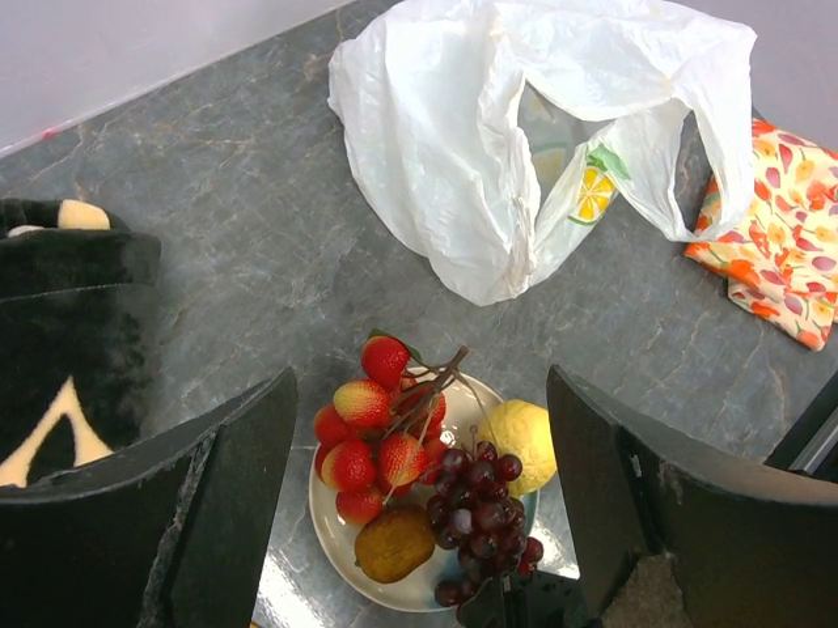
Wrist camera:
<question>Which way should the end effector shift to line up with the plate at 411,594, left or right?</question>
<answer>Left</answer>
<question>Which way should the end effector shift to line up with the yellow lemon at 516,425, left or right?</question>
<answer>Right</answer>
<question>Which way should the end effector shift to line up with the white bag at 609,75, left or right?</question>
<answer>Right</answer>
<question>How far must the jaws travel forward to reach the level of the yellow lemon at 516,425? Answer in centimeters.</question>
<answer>Roughly 12.1 centimeters</answer>
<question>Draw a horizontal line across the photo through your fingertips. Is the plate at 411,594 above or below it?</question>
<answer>Below</answer>
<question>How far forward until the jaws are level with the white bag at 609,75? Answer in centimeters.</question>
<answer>Roughly 36.9 centimeters</answer>
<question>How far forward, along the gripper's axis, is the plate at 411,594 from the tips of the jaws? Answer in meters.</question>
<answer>Roughly 0.013 meters</answer>
